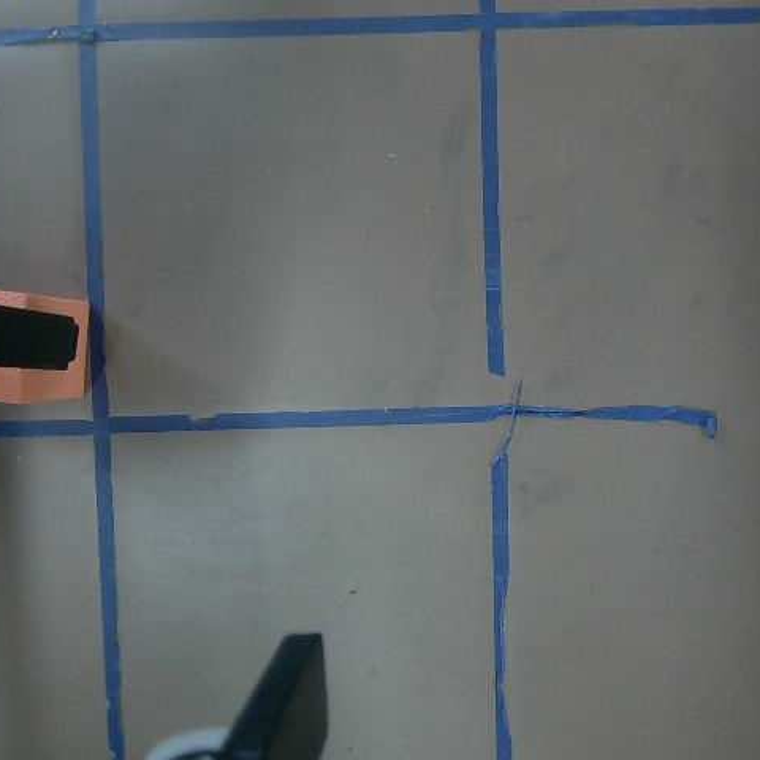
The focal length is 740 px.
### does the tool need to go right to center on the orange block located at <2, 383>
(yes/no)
No.

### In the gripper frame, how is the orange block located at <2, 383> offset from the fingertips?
Left 0.267 meters / up 0.034 meters / forward 0.222 meters.

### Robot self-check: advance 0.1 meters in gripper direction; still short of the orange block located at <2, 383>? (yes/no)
Yes.

